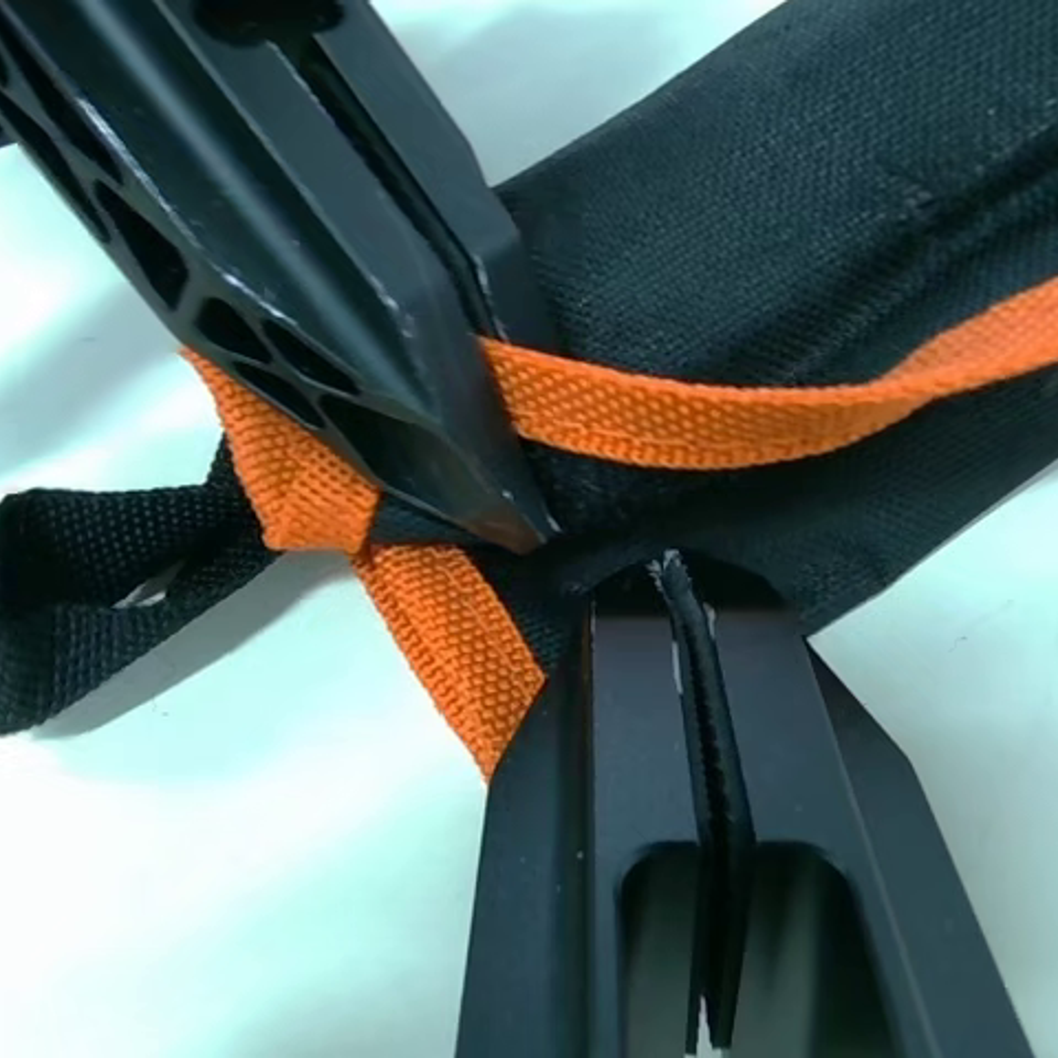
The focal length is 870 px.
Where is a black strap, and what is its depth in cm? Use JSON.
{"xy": [93, 574], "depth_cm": 10.7}
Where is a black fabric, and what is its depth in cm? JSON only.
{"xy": [873, 166], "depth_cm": 9.5}
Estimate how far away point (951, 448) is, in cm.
10.2
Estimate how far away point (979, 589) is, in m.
0.10
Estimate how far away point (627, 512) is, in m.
0.10
